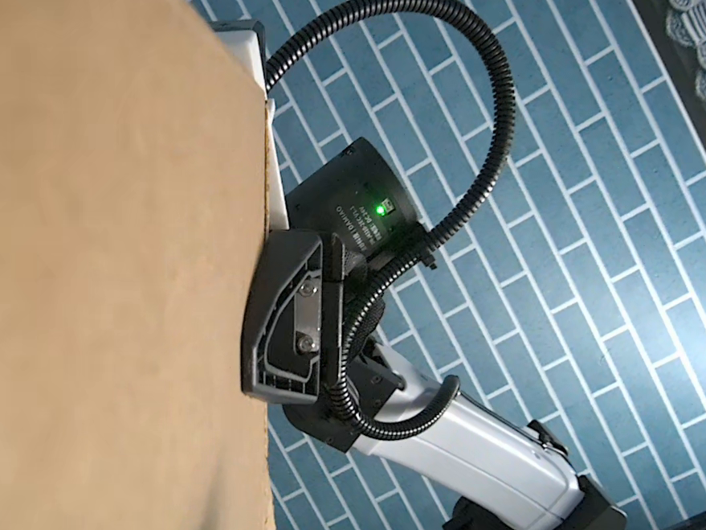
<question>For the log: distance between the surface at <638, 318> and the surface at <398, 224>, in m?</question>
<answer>Roughly 0.674 m in a straight line.</answer>
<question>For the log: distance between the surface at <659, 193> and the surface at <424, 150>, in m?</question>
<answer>Roughly 0.310 m in a straight line.</answer>
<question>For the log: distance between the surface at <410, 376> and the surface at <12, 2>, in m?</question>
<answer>Roughly 0.362 m in a straight line.</answer>
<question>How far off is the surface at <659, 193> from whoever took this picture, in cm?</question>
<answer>Around 85.1 cm.</answer>
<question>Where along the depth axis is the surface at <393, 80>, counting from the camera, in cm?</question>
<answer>It's about 79.7 cm away.</answer>
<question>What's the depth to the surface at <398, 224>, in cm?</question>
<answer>Roughly 30.8 cm.</answer>
